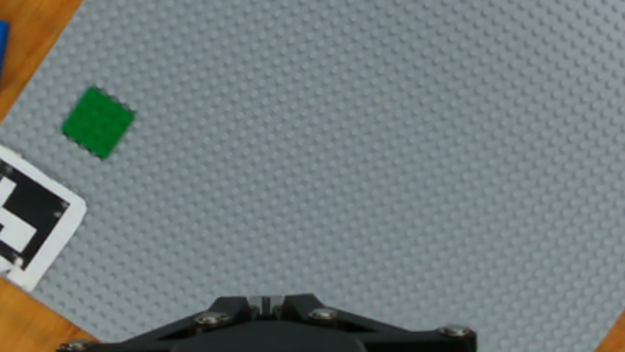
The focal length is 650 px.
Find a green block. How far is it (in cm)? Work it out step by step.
Position in the image: (98, 122)
Edge pixels: (74, 107), (120, 137)
Apparent span = √((120 - 74)² + (137 - 107)²) = 55 px
Actual span ≈ 3.2 cm
Distance from the camera = focal length × actual span / apparent span = 650 × 3.2 / 55 = 37.8 cm
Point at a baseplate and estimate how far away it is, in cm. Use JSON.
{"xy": [375, 39], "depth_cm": 39.3}
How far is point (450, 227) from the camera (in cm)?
40.3
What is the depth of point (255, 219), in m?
0.400
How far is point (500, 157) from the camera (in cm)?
40.0
